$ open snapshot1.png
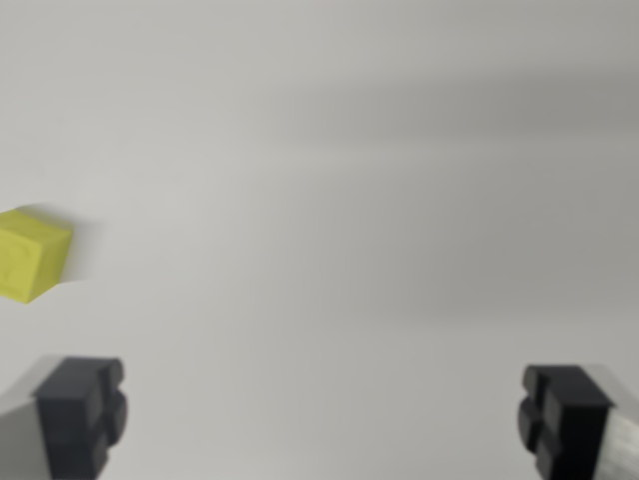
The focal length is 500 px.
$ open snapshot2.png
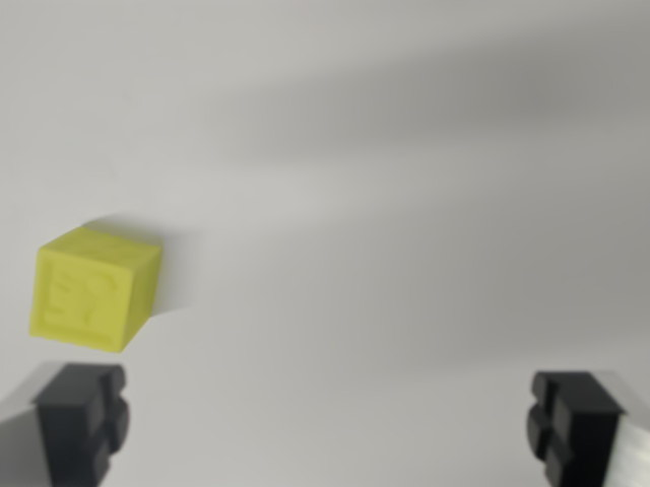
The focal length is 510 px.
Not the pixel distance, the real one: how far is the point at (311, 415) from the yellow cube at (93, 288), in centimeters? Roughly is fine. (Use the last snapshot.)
17 cm
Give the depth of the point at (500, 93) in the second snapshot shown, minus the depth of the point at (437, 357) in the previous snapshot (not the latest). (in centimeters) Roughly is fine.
-17 cm
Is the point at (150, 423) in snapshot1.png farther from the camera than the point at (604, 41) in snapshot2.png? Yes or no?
Yes
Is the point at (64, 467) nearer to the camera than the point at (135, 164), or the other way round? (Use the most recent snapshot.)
The point at (64, 467)
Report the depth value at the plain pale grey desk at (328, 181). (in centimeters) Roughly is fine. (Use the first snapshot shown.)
45 cm
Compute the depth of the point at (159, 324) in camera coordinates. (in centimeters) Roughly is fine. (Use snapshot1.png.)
47 cm
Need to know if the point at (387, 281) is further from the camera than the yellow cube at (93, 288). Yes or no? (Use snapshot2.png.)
Yes
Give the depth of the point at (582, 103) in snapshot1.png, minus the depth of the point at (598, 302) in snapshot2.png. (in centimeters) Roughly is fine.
9 cm
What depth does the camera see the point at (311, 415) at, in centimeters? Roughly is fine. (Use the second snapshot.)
37 cm
